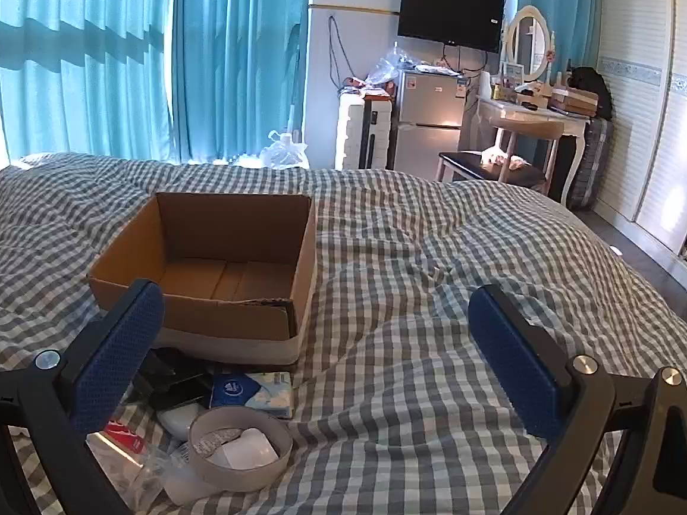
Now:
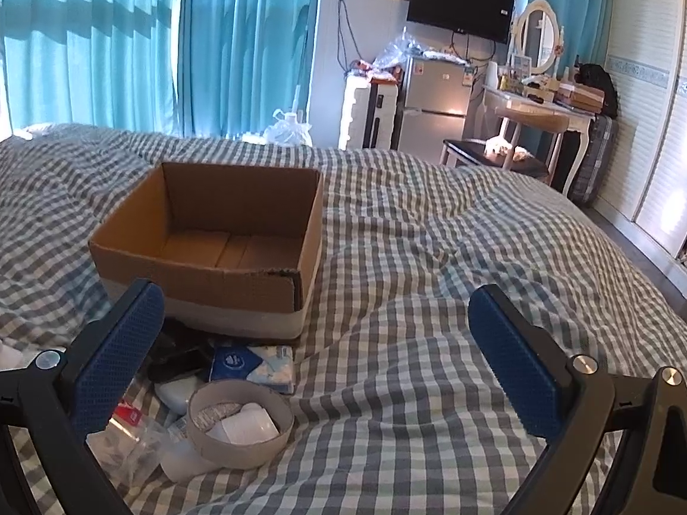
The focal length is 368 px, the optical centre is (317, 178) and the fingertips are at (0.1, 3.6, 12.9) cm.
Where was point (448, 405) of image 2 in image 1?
[443, 425]
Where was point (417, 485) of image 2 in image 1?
[410, 505]
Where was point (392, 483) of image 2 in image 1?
[386, 503]
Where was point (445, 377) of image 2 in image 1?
[440, 398]
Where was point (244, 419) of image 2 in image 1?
[244, 444]
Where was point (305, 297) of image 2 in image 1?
[300, 323]
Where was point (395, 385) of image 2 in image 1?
[390, 407]
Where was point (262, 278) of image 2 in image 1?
[255, 307]
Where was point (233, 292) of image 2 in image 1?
[229, 321]
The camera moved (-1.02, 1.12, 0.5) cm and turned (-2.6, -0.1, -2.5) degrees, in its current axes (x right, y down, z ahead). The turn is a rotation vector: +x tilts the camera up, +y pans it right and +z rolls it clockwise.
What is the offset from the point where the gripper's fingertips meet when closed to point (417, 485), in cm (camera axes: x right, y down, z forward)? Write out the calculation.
Same point in image 1: (410, 505)
Lens distortion: too large to triangulate
Depth ≈ 14.9 cm
Right of the camera ≈ 5.7 cm
Down from the camera ≈ 17.6 cm
Offset = (right, down, depth) − fingertips = (5.7, 17.6, 14.9) − (0.1, 3.6, 12.9) = (5.6, 14.0, 2.0) cm
Between the fingers? no
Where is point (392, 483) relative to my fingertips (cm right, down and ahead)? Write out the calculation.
Same point in image 1: (386, 503)
Lens distortion: too large to triangulate
Depth ≈ 15.4 cm
Right of the camera ≈ 4.3 cm
Down from the camera ≈ 17.6 cm
Offset = (right, down, depth) − fingertips = (4.3, 17.6, 15.4) − (0.1, 3.6, 12.9) = (4.2, 14.0, 2.5) cm
Between the fingers? no
